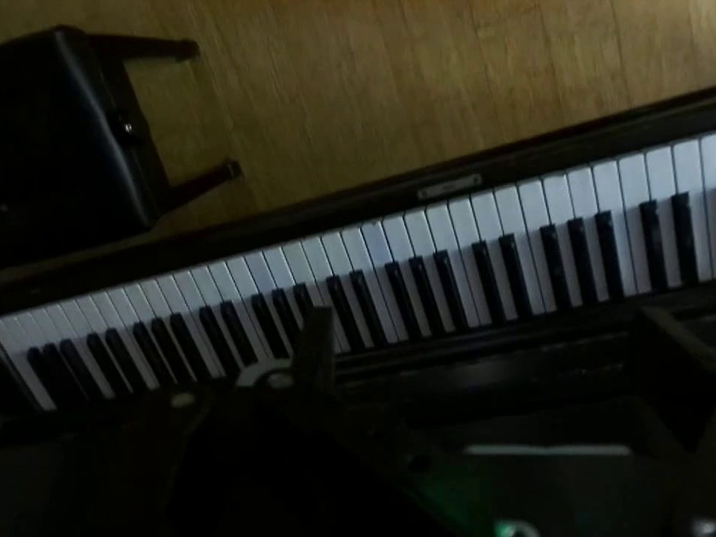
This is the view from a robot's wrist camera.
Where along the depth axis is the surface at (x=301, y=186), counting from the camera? 142.3 centimeters
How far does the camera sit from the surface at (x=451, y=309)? 59.9 centimeters
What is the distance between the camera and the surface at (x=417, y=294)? 60.0 centimeters
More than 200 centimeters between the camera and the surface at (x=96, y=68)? no
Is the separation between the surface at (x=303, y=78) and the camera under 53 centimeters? no
